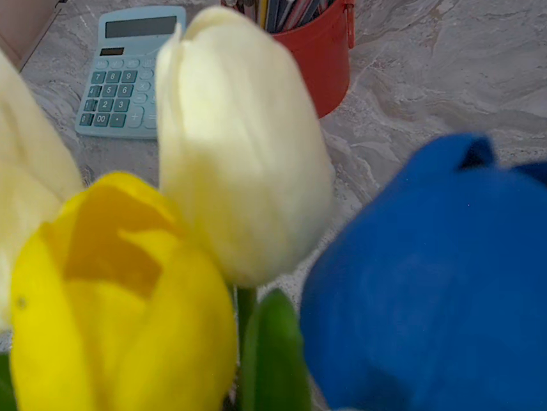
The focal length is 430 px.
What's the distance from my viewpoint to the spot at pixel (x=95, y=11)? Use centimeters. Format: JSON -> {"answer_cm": 54.9}
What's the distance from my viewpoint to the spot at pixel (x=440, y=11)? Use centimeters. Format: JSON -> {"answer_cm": 43.7}
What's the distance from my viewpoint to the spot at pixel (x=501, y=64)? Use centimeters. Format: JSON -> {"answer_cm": 40.4}
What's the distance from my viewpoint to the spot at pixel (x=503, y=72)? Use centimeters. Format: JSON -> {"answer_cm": 40.2}
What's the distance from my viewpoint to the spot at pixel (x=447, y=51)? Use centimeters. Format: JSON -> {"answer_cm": 41.8}
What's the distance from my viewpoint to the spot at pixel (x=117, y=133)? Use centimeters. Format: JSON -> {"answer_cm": 43.9}
